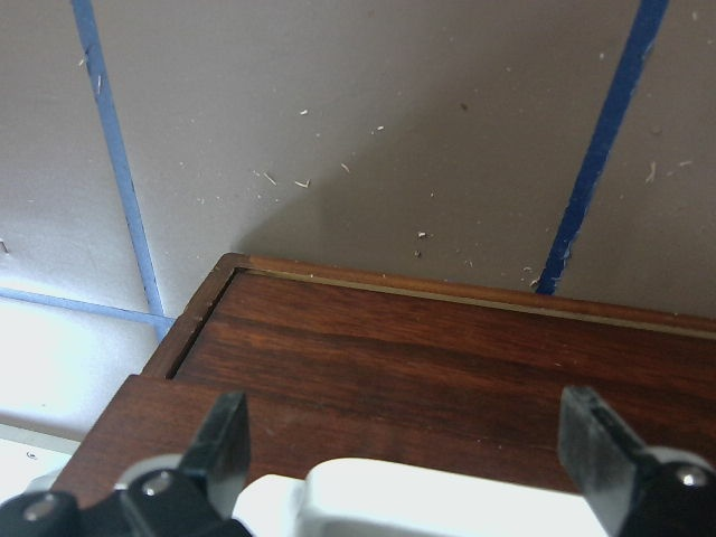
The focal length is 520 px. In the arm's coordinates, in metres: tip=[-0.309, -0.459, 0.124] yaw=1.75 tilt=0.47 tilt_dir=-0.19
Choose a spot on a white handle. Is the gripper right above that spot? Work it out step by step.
White handle: at (448, 497)
Where the gripper would land: (439, 192)
Gap right in the image ~ 0.016 m
Gap up in the image ~ -0.044 m
Image right, in the arm's axes = (cos(yaw), sin(yaw)) = (cos(1.75), sin(1.75)) = (-0.178, 0.984)
Image up, in the arm's axes = (-sin(yaw), cos(yaw)) = (-0.984, -0.178)
Move = gap right * image right + gap up * image up = 0.016 * (-0.178, 0.984) + (-0.044) * (-0.984, -0.178) = (0.040, 0.024) m
Target = tip + move = (-0.309, -0.459) + (0.040, 0.024) = (-0.269, -0.435) m
Distance to move = sqrt(0.040**2 + 0.024**2) = 0.047 m
Lined up (within 0.02 m)? 0.047 >= 0.02, so no
